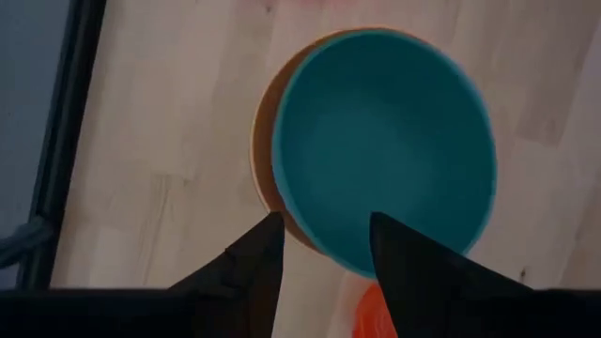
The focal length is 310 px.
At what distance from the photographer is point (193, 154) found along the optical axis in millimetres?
306

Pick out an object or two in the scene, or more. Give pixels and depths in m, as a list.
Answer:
- teal bowl (385, 141): 0.235 m

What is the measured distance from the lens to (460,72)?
0.655 feet

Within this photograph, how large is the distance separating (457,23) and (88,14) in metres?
0.35

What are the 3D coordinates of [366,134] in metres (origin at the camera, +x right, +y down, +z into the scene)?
(0.050, -0.029, 0.236)

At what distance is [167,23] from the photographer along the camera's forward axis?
11.76 inches

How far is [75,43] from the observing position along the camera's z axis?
0.938ft

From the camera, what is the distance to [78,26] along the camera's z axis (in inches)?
11.19

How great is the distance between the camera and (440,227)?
0.666 feet

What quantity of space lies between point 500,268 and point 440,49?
227 mm

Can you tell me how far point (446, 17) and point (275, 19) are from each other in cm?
16.6

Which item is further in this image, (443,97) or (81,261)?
(81,261)

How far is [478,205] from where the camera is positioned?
194 millimetres

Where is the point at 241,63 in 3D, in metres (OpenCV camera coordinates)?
(-0.060, -0.107, 0.299)

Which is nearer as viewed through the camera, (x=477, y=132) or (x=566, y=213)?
(x=477, y=132)

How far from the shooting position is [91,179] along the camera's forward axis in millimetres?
310

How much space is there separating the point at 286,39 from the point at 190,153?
5.83 inches

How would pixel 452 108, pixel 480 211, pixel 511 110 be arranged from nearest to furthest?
pixel 480 211, pixel 452 108, pixel 511 110
